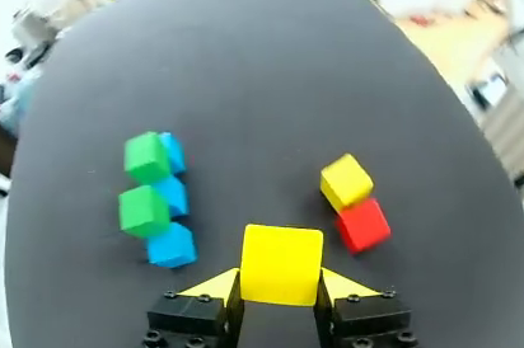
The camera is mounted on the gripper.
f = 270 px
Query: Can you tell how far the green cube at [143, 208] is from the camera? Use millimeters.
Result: 180 millimeters
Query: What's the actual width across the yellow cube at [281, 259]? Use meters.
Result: 0.032 meters
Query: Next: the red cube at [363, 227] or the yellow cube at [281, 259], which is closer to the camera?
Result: The yellow cube
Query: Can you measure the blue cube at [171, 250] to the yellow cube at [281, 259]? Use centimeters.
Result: 12.9 centimeters
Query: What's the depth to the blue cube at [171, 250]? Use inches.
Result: 7.6 inches
